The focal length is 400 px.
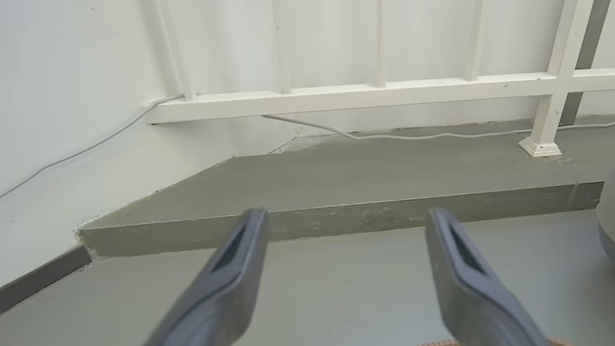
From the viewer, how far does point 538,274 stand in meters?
0.668

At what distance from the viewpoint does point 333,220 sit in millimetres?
786

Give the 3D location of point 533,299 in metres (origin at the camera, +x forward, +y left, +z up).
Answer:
(0.622, -0.375, -0.209)

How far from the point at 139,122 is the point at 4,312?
0.412 meters

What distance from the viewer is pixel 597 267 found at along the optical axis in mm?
669

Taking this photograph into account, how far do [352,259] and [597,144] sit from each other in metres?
0.677

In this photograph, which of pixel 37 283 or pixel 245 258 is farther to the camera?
pixel 37 283

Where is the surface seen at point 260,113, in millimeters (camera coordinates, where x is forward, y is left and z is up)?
(808, 92, 118)

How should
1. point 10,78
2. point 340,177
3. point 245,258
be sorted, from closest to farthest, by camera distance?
point 245,258
point 10,78
point 340,177

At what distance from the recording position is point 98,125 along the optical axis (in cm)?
73.0

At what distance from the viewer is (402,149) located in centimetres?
95.8

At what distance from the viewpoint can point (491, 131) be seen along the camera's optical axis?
100.6cm

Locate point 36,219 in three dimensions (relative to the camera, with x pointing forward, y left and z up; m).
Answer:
(0.704, 0.469, -0.082)

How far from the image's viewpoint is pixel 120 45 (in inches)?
28.21

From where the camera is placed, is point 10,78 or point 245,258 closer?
point 245,258

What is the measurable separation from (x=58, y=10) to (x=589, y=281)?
0.975 meters

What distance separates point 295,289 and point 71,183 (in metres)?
0.443

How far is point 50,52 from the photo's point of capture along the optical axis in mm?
644

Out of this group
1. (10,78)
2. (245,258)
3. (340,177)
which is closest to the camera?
(245,258)

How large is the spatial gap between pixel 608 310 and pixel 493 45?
678mm

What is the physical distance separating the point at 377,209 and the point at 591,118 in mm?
716

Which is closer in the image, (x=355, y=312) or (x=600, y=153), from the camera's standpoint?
(x=355, y=312)

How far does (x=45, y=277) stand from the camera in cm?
74.1
